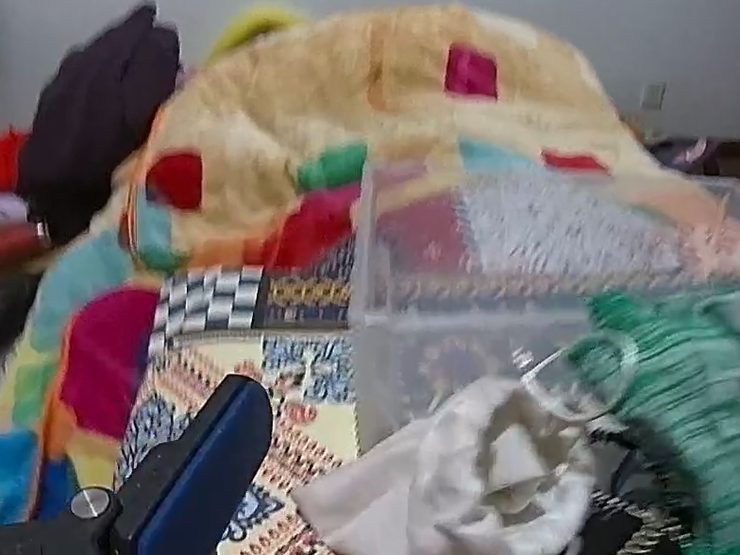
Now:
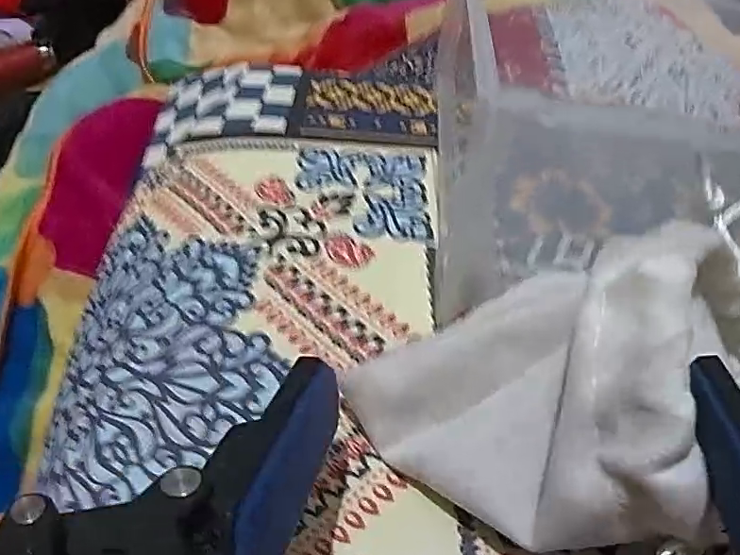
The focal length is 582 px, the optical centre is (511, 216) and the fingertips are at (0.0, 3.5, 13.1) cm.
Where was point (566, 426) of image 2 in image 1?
[413, 504]
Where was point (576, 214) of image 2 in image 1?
[468, 371]
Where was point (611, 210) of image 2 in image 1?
[498, 363]
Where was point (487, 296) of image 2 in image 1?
[386, 436]
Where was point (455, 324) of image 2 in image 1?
[364, 455]
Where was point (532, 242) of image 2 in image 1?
[433, 396]
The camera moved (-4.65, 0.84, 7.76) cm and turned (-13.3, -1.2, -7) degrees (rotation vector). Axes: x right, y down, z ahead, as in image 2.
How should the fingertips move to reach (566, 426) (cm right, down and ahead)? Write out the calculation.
Match in image 1: (413, 504)
Lens distortion: too large to triangulate
Depth by eye ≈ 10.5 cm
Right of the camera ≈ 1.0 cm
Down from the camera ≈ 4.0 cm
Offset = (right, down, depth) − fingertips = (1.0, 4.0, 10.5) − (0.0, 3.5, 13.1) = (1.0, 0.5, -2.6) cm
Would the fingertips close on that exact spot? maybe
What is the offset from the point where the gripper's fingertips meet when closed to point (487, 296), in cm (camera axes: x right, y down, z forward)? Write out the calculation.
Match in image 1: (386, 436)
Lens distortion: too large to triangulate
Depth by eye ≈ 17.1 cm
Right of the camera = (x − centre x) × depth ÷ focal length = (487 − 511) × 17.1 ÷ 582 = -0.7 cm
Down from the camera = (y − centre y) × depth ÷ focal length = (296 − 216) × 17.1 ÷ 582 = 2.4 cm
Offset = (right, down, depth) − fingertips = (-0.7, 2.4, 17.1) − (0.0, 3.5, 13.1) = (-0.7, -1.1, 4.0) cm
Would the fingertips close on that exact spot? no
